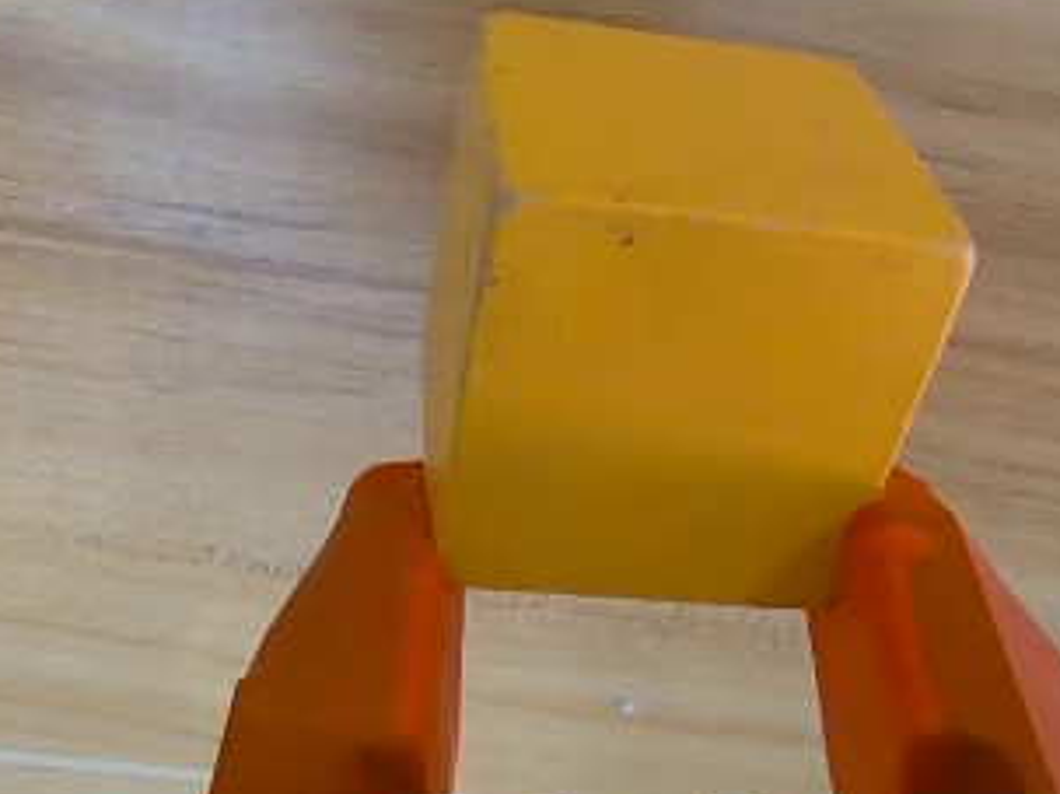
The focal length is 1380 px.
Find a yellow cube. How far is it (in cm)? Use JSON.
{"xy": [704, 260], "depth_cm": 10.4}
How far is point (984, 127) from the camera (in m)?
0.202
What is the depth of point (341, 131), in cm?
19.3
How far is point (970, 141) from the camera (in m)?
0.203
